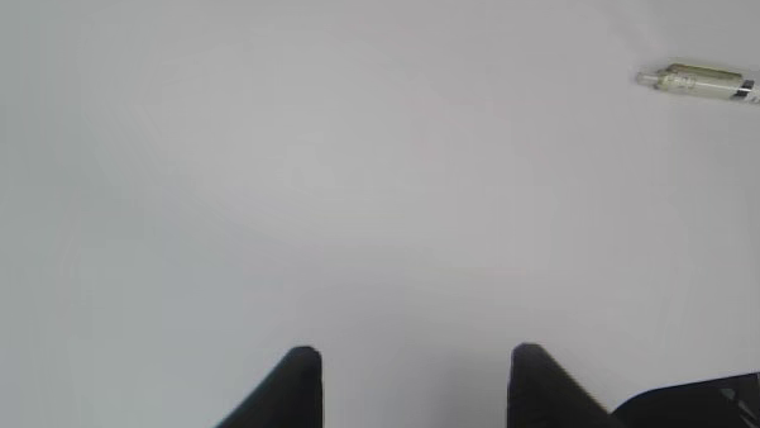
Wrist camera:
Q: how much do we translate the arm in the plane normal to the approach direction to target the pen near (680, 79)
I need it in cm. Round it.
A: right by 15 cm, then up by 2 cm
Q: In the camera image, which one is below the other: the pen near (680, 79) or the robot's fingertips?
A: the robot's fingertips
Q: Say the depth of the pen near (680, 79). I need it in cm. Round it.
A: 34 cm
